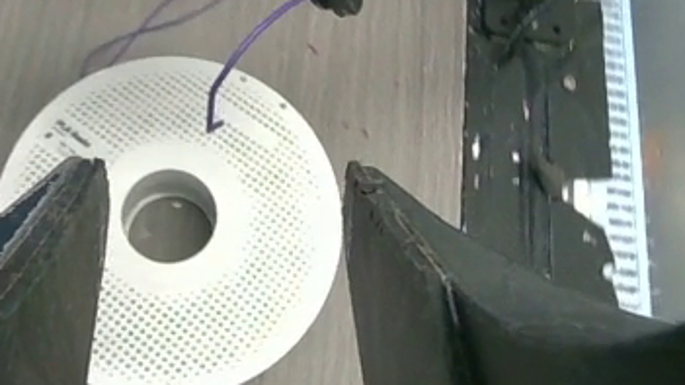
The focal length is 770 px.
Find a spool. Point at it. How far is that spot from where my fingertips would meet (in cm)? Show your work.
Where the fingertips would meet: pixel (222, 178), depth ≈ 14.9 cm
Spool: pixel (229, 296), depth ≈ 42.3 cm
Ahead = object depth - fingertip depth = 42.3 - 14.9 = 27.4 cm
Right of the fingertips ≈ -0.2 cm
Down from the fingertips ≈ 9.8 cm
Total distance = sqrt(ahead^2 + right^2 + down^2) = sqrt(27.4^2 + (-0.2)^2 + 9.8^2) = 29.1 cm
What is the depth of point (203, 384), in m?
0.403
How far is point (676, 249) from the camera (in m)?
0.518
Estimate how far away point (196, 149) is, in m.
0.456
